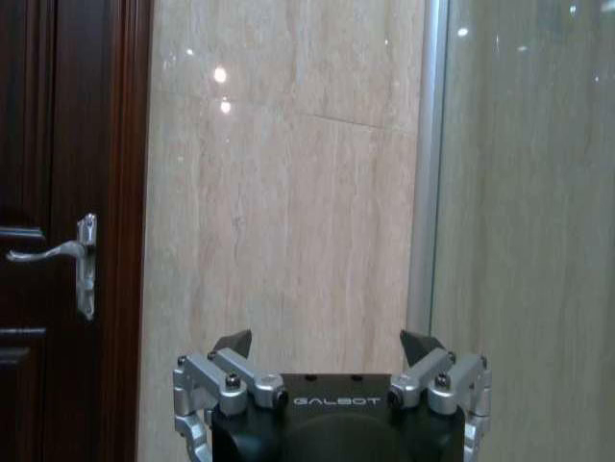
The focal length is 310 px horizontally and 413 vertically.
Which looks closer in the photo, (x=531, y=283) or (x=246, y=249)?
(x=246, y=249)

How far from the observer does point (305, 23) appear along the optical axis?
0.57 meters

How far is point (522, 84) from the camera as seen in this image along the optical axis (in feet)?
2.27

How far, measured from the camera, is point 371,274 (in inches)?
24.36

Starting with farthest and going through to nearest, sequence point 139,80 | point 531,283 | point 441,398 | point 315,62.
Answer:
point 531,283 > point 315,62 > point 139,80 > point 441,398

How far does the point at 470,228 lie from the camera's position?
661mm

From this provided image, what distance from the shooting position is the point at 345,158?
59.7cm

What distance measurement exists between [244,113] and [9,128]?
1.386 feet

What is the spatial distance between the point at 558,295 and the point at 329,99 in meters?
0.67

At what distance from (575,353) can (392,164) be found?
2.024 ft

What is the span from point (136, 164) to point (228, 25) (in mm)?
237

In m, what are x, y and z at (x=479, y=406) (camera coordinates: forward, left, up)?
(0.155, -0.087, -0.067)

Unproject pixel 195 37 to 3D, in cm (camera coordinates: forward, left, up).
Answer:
(52.5, 19.7, 25.2)

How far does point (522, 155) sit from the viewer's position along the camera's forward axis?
2.296 ft

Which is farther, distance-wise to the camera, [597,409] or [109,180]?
[597,409]

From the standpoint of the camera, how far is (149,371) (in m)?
0.52

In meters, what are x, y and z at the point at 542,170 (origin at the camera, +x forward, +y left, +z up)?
(0.718, -0.549, 0.109)

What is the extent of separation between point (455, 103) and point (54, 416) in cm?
91.3

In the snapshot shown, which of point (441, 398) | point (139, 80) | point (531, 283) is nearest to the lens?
point (441, 398)

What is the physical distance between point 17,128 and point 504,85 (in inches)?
38.21

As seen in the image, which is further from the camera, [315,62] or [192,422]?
[315,62]

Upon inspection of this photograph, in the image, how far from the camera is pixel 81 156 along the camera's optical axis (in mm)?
569

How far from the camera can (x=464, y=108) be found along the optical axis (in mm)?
639
